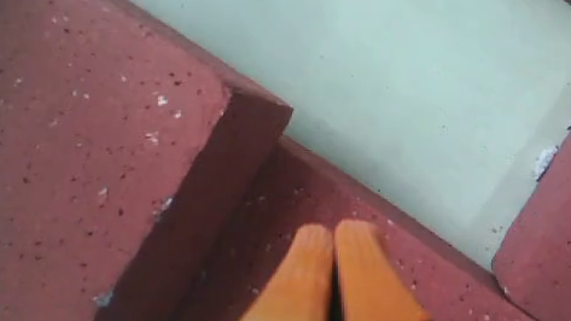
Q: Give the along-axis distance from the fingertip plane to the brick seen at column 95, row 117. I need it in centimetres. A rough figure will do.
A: About 7 centimetres along the axis.
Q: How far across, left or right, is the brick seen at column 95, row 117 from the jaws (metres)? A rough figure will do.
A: Roughly 0.07 metres to the left for the brick seen at column 95, row 117.
